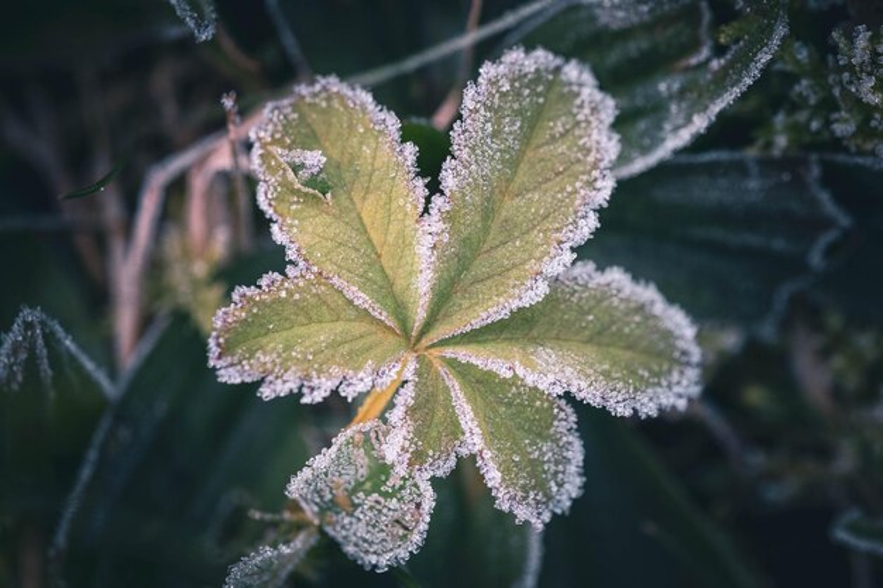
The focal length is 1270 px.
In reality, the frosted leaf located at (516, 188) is 0.016 m wide.
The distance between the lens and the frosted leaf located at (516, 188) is 0.123 m.
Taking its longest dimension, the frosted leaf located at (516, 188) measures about 0.028 m.
